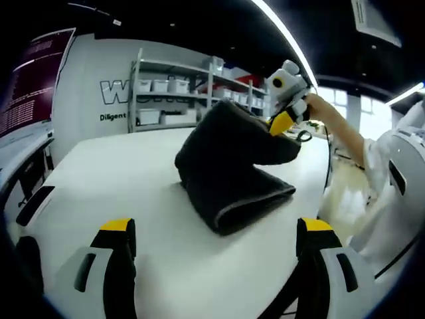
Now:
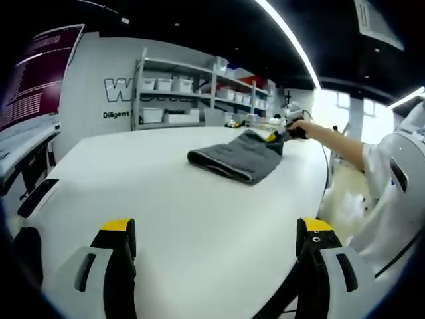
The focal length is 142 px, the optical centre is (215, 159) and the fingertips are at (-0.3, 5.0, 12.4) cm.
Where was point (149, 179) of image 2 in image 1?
[145, 184]
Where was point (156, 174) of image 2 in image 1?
[152, 179]
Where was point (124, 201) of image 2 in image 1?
[121, 207]
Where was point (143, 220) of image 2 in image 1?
[141, 225]
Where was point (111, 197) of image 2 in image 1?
[108, 203]
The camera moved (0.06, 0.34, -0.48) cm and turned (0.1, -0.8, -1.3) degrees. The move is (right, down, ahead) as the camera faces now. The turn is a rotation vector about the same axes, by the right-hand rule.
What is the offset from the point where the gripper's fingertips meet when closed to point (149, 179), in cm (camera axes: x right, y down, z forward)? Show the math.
Match in image 1: (145, 184)
Lens distortion: small
Corrected for the turn = (145, 184) rotated by (-0.1, 0.8, 1.3) degrees = (147, 183)
Disparity in y = 183 - 179 = 4 px, too small to triangulate
Estimated depth ≈ 26.9 cm
Right of the camera ≈ -13.7 cm
Down from the camera ≈ 4.1 cm
Offset = (right, down, depth) - fingertips = (-13.7, 4.1, 26.9) - (-0.3, 5.0, 12.4) = (-13.4, -0.9, 14.5) cm
Between the fingers? no
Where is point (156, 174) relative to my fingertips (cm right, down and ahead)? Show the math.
Match in image 1: (152, 179)
Lens distortion: small
Corrected for the turn = (152, 179) rotated by (-0.1, 0.8, 1.3) degrees = (154, 178)
Disparity in y = 178 - 174 = 4 px, too small to triangulate
Estimated depth ≈ 29.4 cm
Right of the camera ≈ -13.2 cm
Down from the camera ≈ 3.3 cm
Offset = (right, down, depth) - fingertips = (-13.2, 3.3, 29.4) - (-0.3, 5.0, 12.4) = (-12.9, -1.7, 17.0) cm
Between the fingers? no
